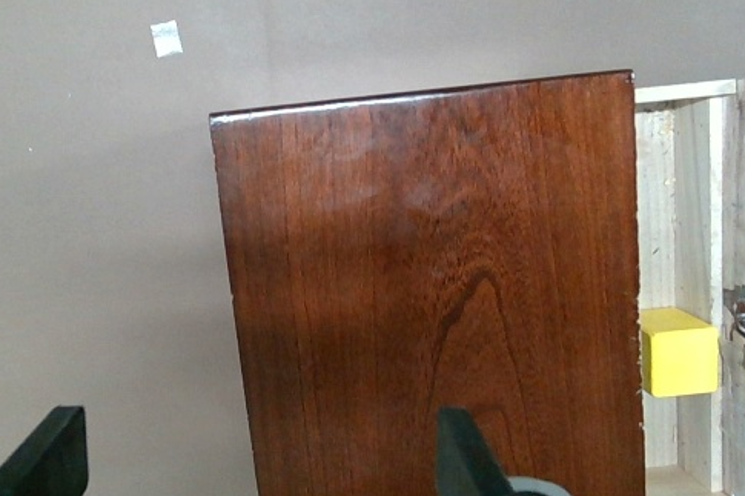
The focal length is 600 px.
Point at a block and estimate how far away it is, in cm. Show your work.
Pixel: (679, 340)
Edge pixels: (678, 308), (681, 394)
Size in pixels = sqrt((681 - 678)**2 + (394 - 308)**2) = 86 px
Physical size ~ 6.4 cm
Distance from the camera = focal length * physical size / size in pixels = 600 * 6.4 / 86 = 44.7 cm
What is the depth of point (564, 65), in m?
0.559
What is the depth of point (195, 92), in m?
0.557
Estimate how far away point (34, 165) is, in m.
0.564
